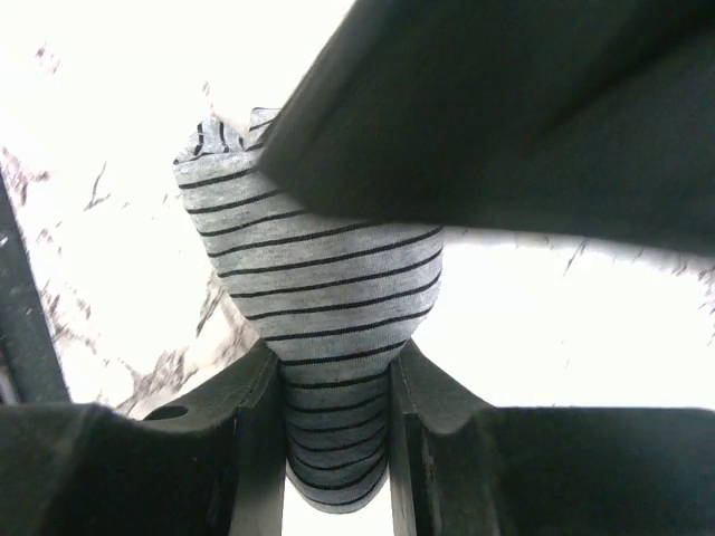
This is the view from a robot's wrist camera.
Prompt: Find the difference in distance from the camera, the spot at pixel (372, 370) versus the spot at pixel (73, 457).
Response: 6.8 cm.

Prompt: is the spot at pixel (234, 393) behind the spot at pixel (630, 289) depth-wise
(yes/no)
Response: No.

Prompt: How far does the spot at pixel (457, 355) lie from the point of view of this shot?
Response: 17.9 cm.

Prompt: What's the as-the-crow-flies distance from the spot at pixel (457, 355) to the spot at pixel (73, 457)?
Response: 16.1 cm.

